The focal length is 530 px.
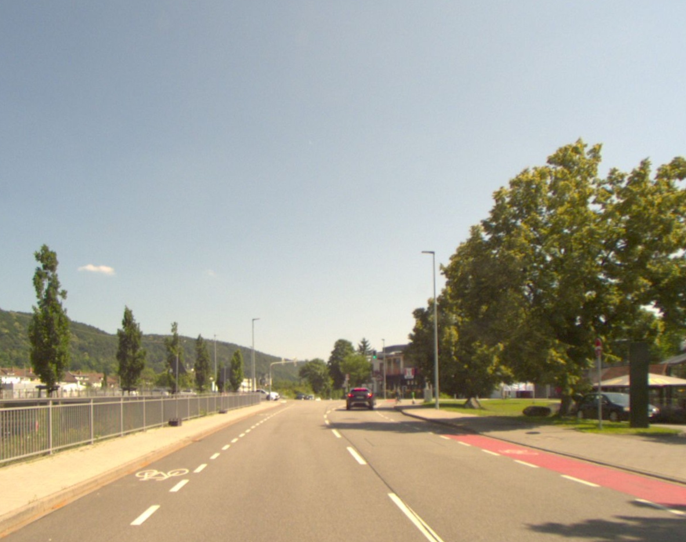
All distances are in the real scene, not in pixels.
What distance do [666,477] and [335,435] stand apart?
33.0ft

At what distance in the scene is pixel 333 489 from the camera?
27.1 ft

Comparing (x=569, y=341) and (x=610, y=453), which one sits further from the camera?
(x=569, y=341)

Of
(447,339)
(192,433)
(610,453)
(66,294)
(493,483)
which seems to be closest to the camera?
(493,483)

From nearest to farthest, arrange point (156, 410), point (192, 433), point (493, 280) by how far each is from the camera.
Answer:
point (192, 433) → point (156, 410) → point (493, 280)

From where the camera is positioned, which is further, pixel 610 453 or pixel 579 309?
pixel 579 309

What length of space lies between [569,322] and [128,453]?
1790 centimetres

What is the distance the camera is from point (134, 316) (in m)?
22.2

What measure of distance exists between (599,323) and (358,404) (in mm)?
18493

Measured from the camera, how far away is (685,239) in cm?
2153

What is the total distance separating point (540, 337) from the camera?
19.4 m

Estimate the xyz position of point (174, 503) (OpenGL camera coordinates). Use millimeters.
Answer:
(-2509, -3402, -7074)

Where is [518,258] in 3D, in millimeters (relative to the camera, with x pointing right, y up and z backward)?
(6038, 240, -20958)

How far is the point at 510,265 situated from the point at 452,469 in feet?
38.6

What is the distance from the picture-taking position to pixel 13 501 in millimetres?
6487

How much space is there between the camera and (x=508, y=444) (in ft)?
50.9

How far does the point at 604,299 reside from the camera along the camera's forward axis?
21978 mm

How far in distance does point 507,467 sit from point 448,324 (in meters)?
29.4

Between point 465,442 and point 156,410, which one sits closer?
point 465,442

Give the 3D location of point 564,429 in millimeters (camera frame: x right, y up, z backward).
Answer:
(7268, -5380, -18436)

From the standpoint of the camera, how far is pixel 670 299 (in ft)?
68.7

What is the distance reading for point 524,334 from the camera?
19939 millimetres

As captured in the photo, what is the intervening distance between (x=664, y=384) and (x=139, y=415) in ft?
91.9
